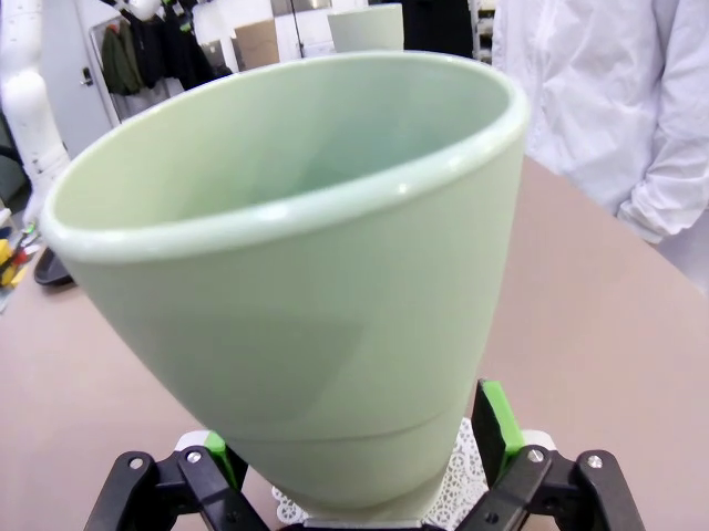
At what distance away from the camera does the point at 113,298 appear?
5.1 cm

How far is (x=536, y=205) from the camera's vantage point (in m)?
0.312

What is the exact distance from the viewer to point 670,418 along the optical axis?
0.153 m

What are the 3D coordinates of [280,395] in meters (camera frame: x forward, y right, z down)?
(0.060, -0.012, 0.018)

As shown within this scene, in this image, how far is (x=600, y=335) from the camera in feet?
0.665

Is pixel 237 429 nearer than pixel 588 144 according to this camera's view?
Yes

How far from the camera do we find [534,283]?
0.798 feet

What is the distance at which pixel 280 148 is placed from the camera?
101 mm

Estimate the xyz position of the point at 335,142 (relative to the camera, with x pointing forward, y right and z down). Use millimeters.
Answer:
(100, -6, -35)

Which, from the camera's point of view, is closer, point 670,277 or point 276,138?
point 276,138

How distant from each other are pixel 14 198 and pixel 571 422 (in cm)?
571.4

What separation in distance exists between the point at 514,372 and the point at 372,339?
170mm

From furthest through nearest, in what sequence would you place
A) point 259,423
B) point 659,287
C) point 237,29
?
point 237,29 > point 659,287 > point 259,423

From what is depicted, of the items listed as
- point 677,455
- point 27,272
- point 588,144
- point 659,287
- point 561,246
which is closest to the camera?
point 677,455

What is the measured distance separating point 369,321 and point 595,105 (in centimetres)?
55.9

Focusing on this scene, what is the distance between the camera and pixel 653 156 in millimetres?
429

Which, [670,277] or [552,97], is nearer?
[670,277]

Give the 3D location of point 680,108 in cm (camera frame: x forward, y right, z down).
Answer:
(34.9, 40.4, -21.0)

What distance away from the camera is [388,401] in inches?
2.51

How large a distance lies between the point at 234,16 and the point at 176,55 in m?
0.699

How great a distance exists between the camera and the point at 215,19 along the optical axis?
3.174 meters

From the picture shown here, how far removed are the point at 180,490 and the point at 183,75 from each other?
4.043m

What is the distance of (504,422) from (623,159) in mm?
514
